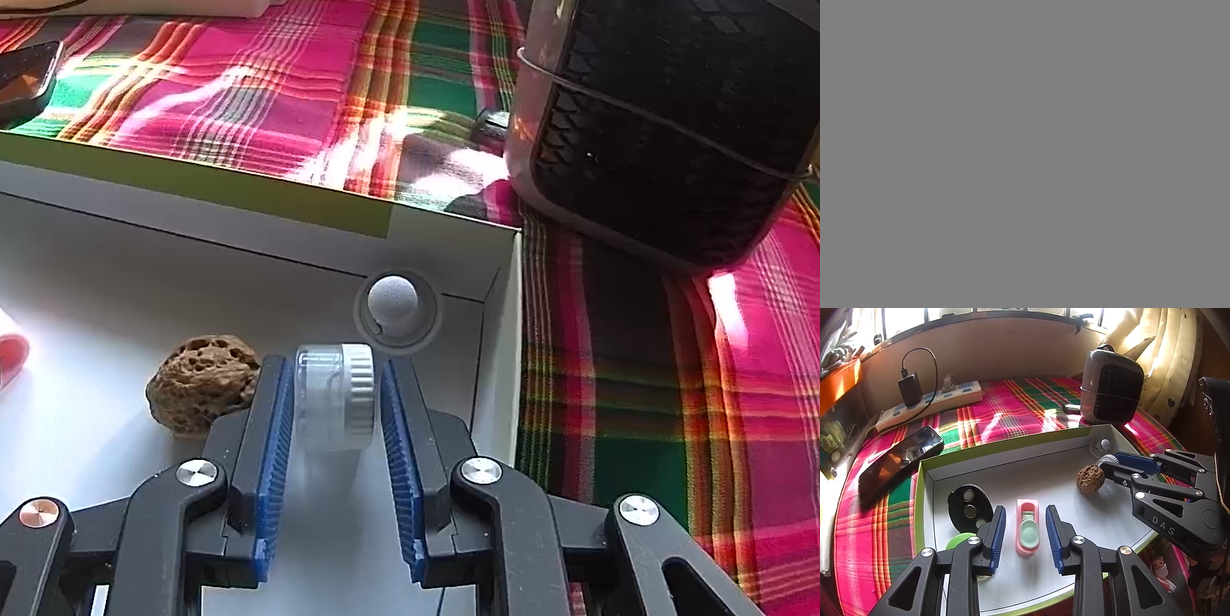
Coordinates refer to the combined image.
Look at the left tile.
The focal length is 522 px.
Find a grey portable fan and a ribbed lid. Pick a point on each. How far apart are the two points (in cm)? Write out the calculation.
Grey portable fan: pixel (675, 80), depth ~ 13.1 cm
Ribbed lid: pixel (360, 393), depth ~ 11.6 cm
Gap in the image plane ~ 13.1 cm
Depth gap = 13.1 - 11.6 = 1.5 cm
Total distance = sqrt(gap in the image plane**2 + depth gap**2) = sqrt(13.1**2 + 1.5**2) = 13.2 cm
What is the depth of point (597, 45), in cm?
13.9
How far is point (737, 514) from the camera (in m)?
0.11
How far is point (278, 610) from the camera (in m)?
0.10
